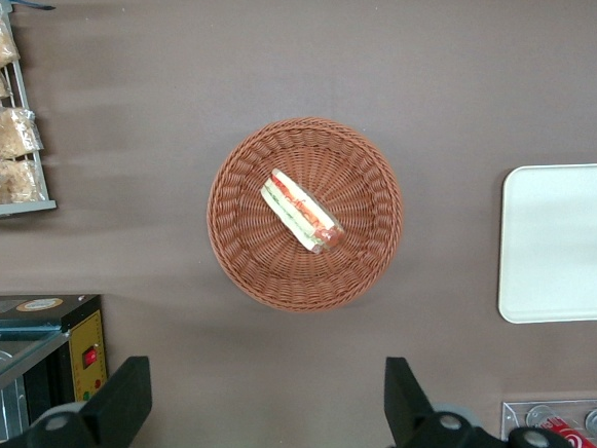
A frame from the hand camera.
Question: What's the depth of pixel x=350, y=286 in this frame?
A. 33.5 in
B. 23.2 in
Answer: B

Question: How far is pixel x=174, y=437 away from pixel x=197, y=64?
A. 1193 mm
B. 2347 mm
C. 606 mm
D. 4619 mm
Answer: C

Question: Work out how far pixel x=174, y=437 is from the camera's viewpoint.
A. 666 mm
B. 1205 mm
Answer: A

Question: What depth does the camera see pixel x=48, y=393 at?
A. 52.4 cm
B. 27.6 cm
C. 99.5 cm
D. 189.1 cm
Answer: A

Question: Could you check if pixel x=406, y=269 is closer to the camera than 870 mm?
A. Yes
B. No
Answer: A

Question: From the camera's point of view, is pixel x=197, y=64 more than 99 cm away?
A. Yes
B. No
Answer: B

